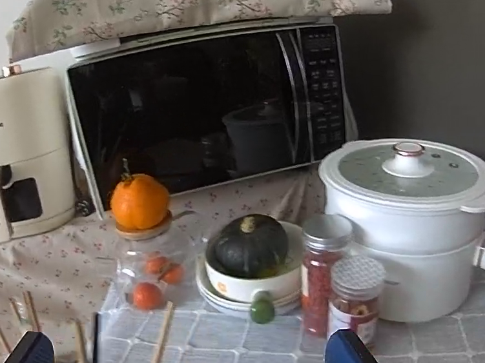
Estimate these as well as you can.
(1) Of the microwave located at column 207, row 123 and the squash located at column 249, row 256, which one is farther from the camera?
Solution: It would be the microwave.
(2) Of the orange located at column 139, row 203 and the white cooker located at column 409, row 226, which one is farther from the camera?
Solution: It would be the orange.
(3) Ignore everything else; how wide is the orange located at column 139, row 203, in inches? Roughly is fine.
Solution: Maybe 3 in.
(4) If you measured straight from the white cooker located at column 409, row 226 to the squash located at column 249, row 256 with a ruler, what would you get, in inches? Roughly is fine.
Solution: Straight line: 8 in.
